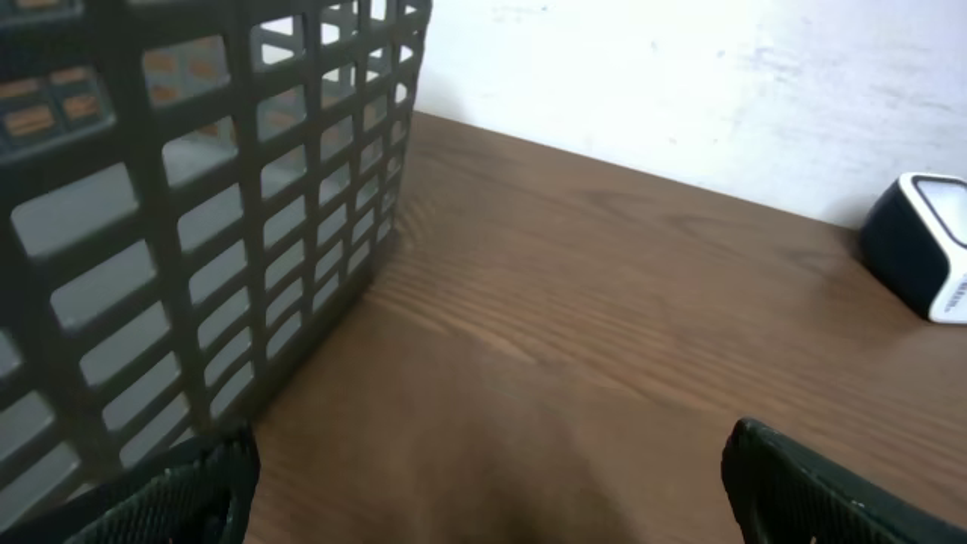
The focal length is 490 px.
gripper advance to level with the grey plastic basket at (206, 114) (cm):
6.9
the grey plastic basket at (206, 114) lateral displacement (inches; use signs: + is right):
-3.0
